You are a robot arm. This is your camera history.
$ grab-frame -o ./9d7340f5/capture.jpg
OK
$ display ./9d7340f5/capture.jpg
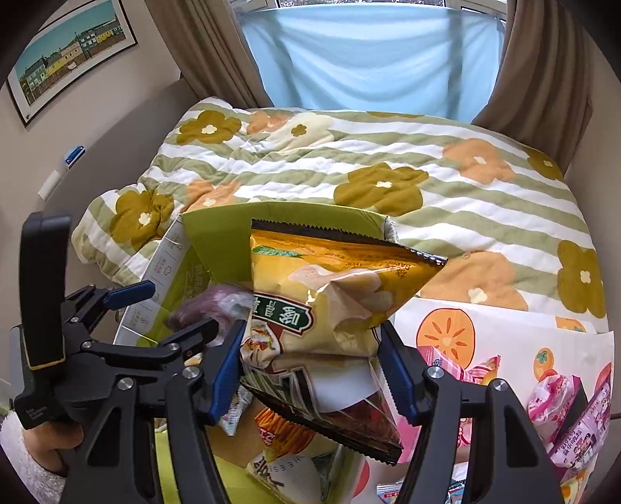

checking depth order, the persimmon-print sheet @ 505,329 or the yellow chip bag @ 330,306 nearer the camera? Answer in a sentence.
Pretty sure it's the yellow chip bag.
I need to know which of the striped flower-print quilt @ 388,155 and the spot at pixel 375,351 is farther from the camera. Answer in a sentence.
It would be the striped flower-print quilt @ 388,155.
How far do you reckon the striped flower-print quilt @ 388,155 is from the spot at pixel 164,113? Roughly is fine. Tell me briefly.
Close to 1.15 metres.
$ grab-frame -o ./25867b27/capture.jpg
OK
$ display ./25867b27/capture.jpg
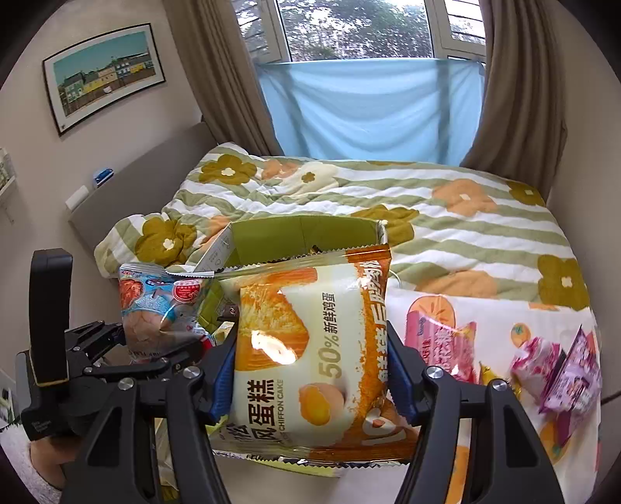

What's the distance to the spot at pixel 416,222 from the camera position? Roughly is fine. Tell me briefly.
0.75 metres.
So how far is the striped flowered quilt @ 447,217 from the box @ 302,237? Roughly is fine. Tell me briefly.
Around 0.64 metres.
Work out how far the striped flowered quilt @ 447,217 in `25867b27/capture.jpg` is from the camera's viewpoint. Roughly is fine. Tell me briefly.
Around 0.75 metres.
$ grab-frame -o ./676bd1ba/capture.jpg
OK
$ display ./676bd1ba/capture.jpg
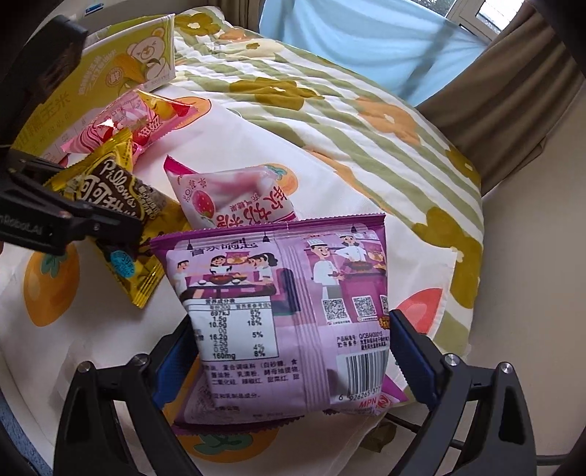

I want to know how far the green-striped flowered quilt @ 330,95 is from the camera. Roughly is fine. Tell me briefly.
Around 0.65 metres.
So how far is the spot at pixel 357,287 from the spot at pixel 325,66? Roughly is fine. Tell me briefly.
1.07 metres
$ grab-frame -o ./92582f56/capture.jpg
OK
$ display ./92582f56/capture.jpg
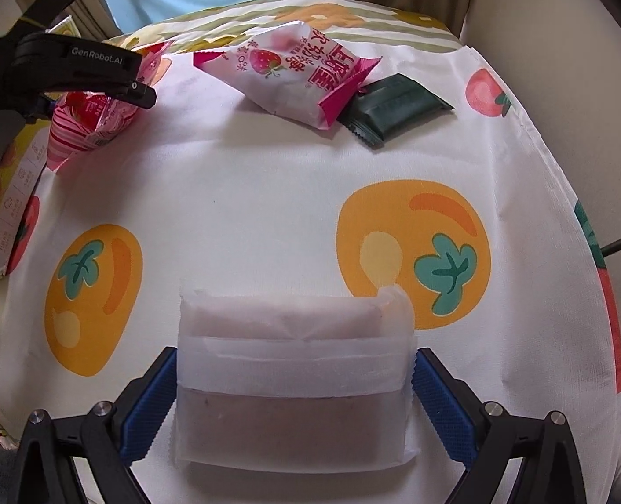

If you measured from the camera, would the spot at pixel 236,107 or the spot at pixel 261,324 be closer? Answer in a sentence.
It looks like the spot at pixel 261,324 is nearer.
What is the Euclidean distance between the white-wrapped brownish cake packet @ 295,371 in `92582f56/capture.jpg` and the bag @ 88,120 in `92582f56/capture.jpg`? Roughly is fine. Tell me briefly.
About 0.21 metres, straight-line.
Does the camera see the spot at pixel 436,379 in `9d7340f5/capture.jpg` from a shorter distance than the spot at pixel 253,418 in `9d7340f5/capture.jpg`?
Yes.
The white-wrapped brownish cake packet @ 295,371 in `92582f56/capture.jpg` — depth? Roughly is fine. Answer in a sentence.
Its depth is about 0.09 metres.
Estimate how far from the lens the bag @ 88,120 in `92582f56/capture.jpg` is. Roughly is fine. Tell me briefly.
Depth: 0.13 metres.
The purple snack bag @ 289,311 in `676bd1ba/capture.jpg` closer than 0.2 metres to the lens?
Yes.
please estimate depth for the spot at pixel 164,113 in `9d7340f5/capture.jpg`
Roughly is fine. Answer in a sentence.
Its depth is about 0.90 metres.
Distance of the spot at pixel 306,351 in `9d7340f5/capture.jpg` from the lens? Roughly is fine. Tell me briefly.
0.08 metres from the camera.
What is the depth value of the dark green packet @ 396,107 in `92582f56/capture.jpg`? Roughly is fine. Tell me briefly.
Approximately 0.16 metres.
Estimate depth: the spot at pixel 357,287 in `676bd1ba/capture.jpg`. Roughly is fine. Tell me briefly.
Looks like 0.09 metres.
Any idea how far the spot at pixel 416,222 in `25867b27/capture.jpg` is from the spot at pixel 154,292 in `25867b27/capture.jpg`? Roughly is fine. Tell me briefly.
Estimated: 0.79 metres.
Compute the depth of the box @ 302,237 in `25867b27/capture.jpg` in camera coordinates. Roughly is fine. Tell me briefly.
Somewhere near 0.37 metres.
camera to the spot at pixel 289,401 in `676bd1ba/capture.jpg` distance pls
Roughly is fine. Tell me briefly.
Maybe 0.07 metres.
